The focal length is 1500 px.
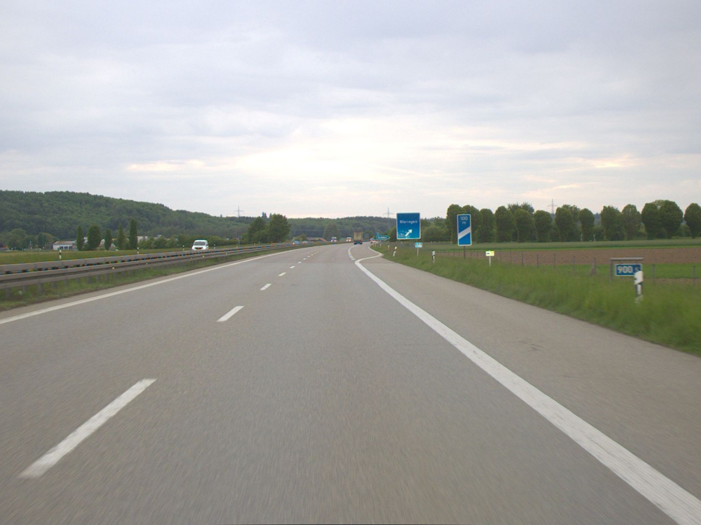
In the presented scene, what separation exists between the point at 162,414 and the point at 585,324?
14922mm

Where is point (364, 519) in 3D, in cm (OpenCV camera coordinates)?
(8, 137, 805)

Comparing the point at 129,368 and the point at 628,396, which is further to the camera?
the point at 129,368

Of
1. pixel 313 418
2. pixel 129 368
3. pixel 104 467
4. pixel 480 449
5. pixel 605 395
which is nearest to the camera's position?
pixel 104 467

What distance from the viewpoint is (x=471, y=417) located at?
12.6m

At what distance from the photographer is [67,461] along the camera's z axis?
32.6 feet

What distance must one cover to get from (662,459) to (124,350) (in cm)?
1029

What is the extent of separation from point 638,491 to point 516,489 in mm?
724

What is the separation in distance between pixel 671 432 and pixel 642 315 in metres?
13.9

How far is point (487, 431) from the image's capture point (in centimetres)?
1179

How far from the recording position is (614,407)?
1347 centimetres

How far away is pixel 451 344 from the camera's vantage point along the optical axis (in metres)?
21.1

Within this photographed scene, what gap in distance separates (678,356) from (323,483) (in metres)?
11.1

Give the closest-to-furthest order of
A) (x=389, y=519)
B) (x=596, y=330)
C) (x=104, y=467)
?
(x=389, y=519)
(x=104, y=467)
(x=596, y=330)

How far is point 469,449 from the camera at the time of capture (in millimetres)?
10712

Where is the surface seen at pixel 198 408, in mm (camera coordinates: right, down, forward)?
(-1329, 1275, 13141)

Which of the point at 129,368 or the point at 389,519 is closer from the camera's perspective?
the point at 389,519

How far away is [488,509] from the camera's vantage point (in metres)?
8.40

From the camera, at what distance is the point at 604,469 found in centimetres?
987

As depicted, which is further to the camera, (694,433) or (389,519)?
(694,433)

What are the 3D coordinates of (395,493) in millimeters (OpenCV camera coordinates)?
(268, 1375, 8985)

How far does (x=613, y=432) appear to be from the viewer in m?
11.8

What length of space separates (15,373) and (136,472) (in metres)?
6.85
